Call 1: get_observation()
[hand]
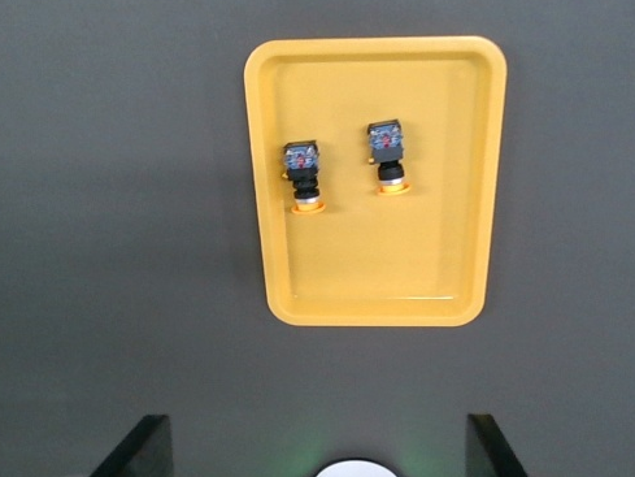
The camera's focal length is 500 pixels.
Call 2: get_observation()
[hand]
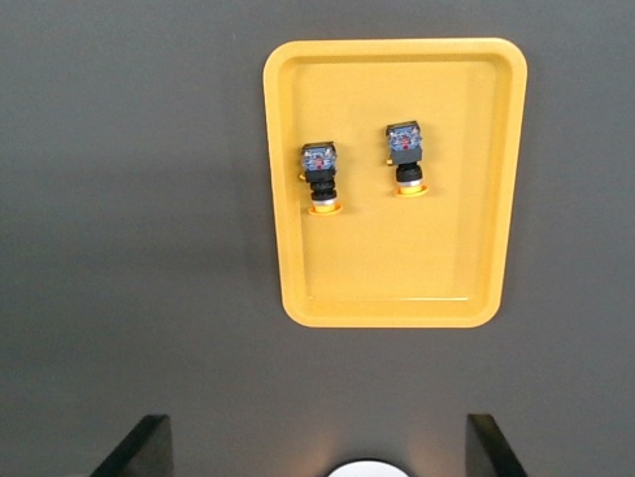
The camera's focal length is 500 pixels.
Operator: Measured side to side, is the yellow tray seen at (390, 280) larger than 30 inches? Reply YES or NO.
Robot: NO
